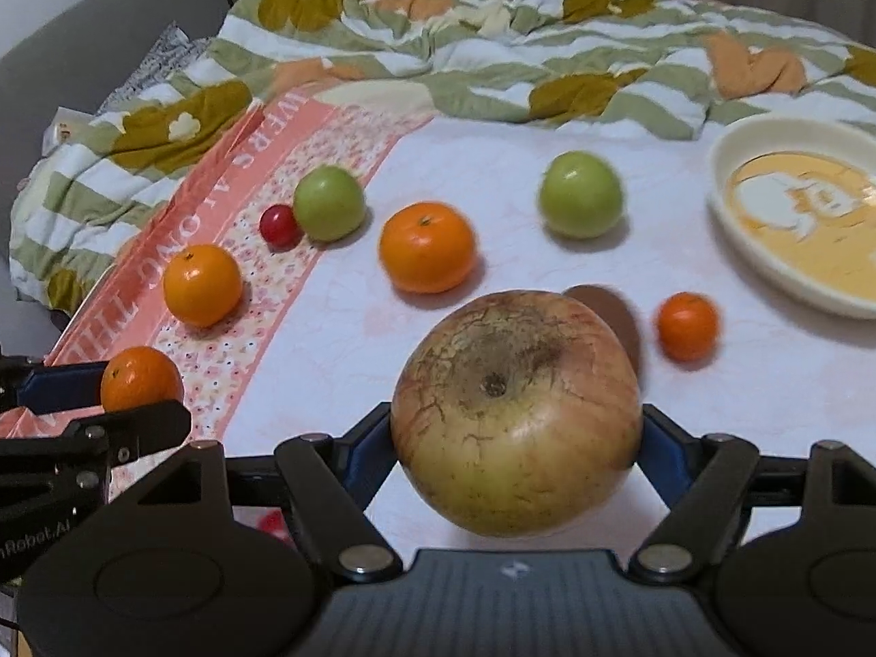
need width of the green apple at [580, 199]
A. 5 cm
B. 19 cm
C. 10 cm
A.
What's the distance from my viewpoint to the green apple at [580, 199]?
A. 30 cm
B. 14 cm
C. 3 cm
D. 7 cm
A.
